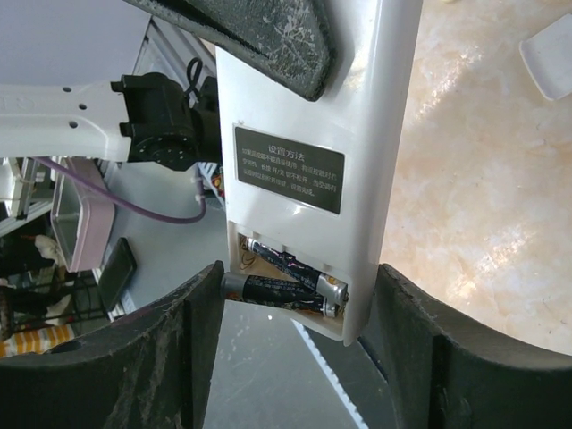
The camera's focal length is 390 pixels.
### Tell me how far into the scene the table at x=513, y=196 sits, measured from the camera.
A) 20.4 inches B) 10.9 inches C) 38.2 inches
B

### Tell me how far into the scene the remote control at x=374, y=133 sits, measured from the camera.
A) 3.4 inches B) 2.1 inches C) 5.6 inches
A

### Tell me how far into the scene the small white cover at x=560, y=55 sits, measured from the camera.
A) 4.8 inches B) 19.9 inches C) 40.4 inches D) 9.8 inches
D

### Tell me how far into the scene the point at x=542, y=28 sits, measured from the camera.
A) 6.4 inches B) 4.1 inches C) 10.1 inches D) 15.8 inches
C

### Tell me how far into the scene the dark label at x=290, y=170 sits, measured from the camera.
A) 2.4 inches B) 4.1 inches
B

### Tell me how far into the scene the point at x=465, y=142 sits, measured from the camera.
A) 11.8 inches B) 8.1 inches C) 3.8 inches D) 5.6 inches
A

